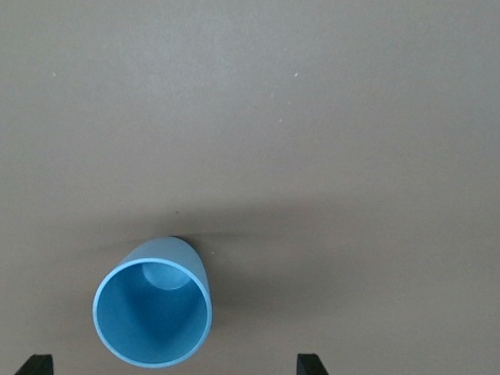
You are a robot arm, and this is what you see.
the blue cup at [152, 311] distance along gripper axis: 16.5 cm.
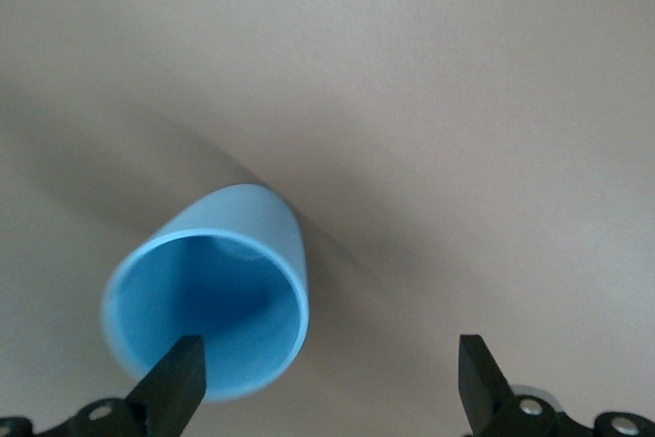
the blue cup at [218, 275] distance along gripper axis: 9.5 cm.
